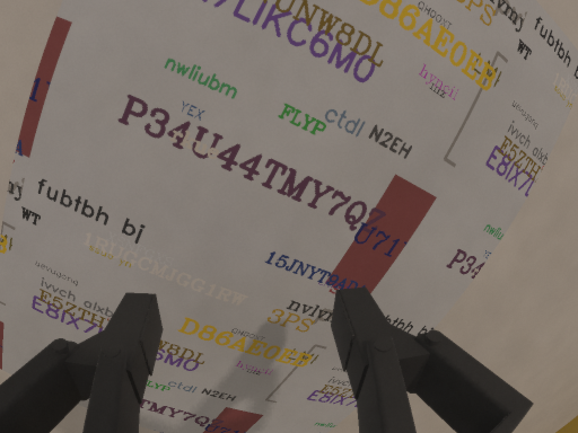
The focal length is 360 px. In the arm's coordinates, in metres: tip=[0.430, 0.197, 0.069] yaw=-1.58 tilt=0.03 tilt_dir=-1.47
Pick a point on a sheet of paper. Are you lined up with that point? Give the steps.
Sheet of paper: pixel (272, 146)
Going straight down, the gripper lands at: (242, 261)
Error right in the image ≈ 0.011 m
Error up in the image ≈ 0.046 m
Image right, in the arm's axes = (cos(yaw), sin(yaw)) = (cos(-1.58), sin(-1.58)) = (-0.009, -1.000)
Image up, in the arm's axes = (-sin(yaw), cos(yaw)) = (1.000, -0.009)
Move = error right × image right + error up × image up = 0.011 × (-0.009, -1.000) + 0.046 × (1.000, -0.009) = (0.046, -0.011) m
Target = tip + move = (0.430, 0.197) + (0.046, -0.011) = (0.476, 0.186) m
Distance to move = √(0.046² + (-0.011)²) = 0.047 m
Lined up (within 0.02 m)? 0.047 ≥ 0.02, so no
